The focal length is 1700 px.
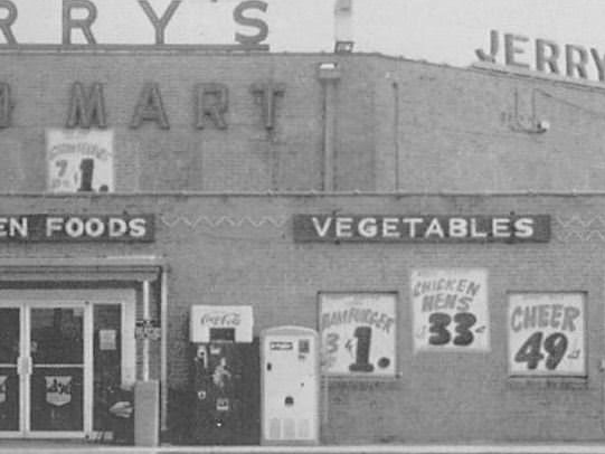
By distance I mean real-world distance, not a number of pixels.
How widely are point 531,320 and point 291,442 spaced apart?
459 cm

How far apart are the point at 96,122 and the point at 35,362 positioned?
863 cm

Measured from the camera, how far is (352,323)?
1128 inches

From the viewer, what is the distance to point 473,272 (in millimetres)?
28874

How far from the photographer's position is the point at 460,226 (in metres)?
28.7

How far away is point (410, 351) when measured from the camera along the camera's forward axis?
28685 millimetres

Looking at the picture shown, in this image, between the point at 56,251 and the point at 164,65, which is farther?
the point at 164,65

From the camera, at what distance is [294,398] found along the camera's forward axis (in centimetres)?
2776

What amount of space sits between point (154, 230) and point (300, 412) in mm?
3897

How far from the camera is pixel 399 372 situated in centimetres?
2864

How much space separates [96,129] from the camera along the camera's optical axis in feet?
117

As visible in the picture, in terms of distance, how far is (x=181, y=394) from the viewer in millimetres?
27731

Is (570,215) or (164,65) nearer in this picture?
(570,215)

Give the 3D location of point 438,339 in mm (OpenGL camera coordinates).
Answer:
(2272, -1879, -28704)

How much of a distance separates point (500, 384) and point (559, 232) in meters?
2.75

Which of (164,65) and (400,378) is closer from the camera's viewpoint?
(400,378)

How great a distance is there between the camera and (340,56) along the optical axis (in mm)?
36222

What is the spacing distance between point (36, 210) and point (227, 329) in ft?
12.5

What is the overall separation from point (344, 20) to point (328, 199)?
1001 centimetres

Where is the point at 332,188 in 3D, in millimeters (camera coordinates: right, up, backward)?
(635, 818, -36098)

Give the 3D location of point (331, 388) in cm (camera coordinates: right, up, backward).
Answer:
(48, -269, -2848)
